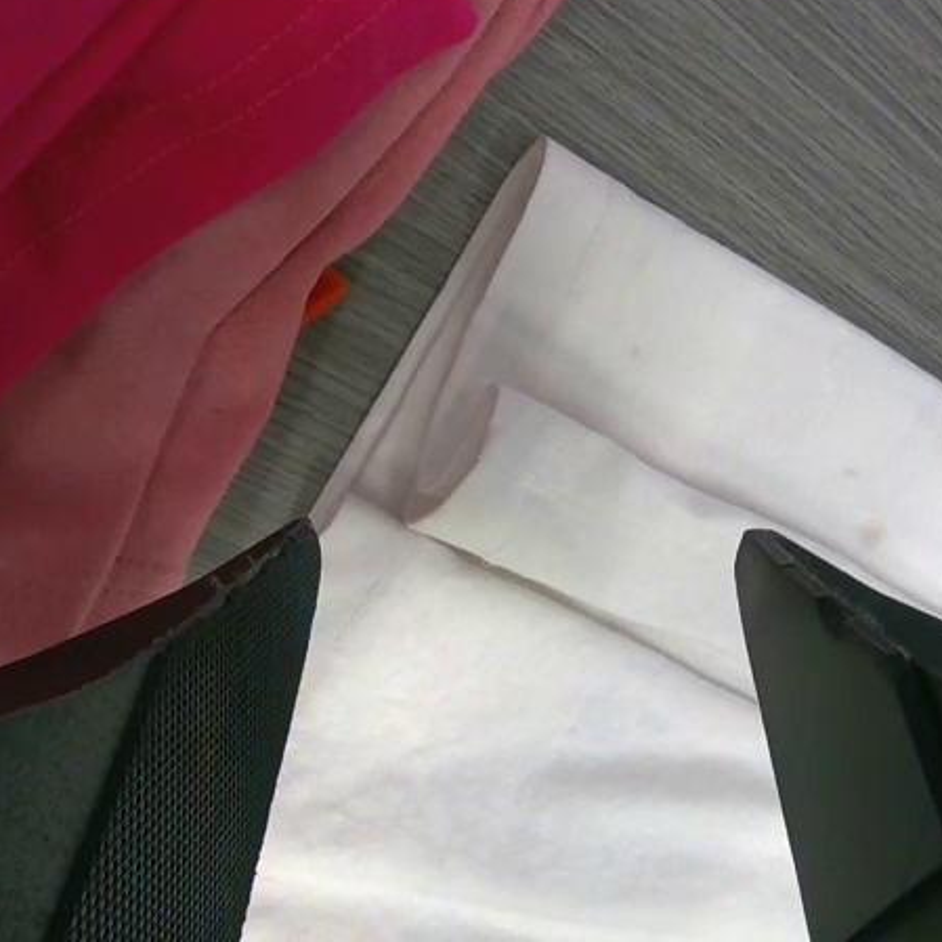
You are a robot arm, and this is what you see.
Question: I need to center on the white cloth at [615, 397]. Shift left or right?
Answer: With respect to the fingers, the white cloth at [615, 397] is located on the right.

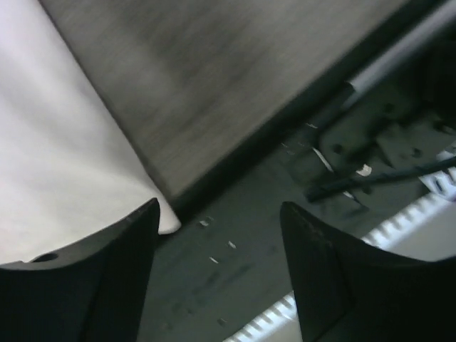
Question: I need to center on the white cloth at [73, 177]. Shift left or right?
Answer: With respect to the fingers, the white cloth at [73, 177] is located on the left.

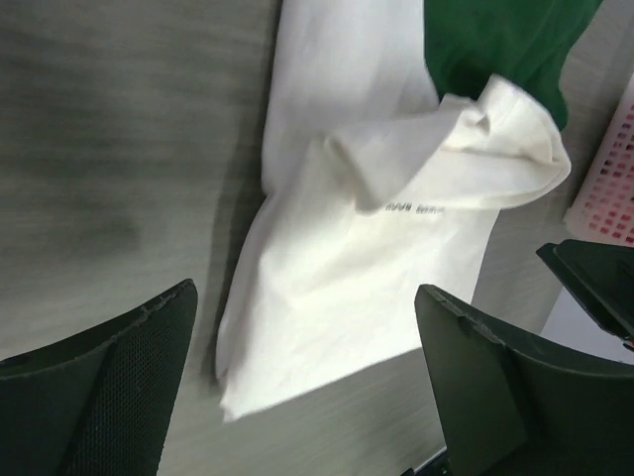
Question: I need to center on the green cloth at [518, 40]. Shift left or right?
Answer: With respect to the fingers, the green cloth at [518, 40] is located on the right.

